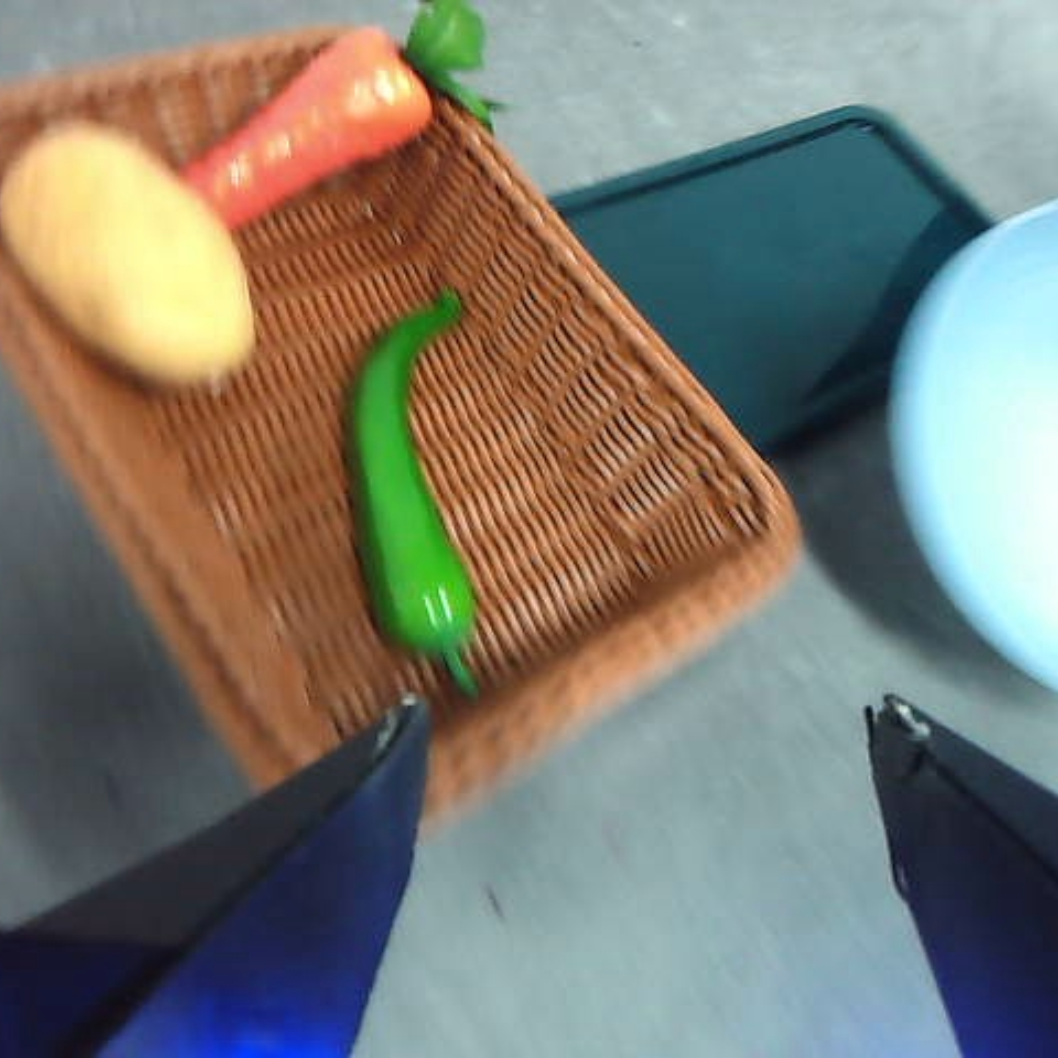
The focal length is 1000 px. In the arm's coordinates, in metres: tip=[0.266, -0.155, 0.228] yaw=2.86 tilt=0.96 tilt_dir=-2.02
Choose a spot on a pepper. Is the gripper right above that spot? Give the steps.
Pepper: pixel (406, 508)
Spot straight below the gripper: (487, 996)
Offset right in the picture ≈ -0.045 m
Offset up in the picture ≈ 0.139 m
Picture right, in the arm's axes = (cos(yaw), sin(yaw)) = (cos(2.86), sin(2.86)) = (-0.961, 0.278)
Picture up, in the arm's axes = (-sin(yaw), cos(yaw)) = (-0.278, -0.961)
Move = offset right · picture right + offset up · picture up = -0.045 · (-0.961, 0.278) + 0.139 · (-0.278, -0.961) = (0.005, -0.146) m
New position = tip + move = (0.266, -0.155) + (0.005, -0.146) = (0.271, -0.301) m
Distance to move = √(0.005² + (-0.146)²) = 0.146 m
Lined up (within 0.02 m)? 0.146 ≥ 0.02, so no
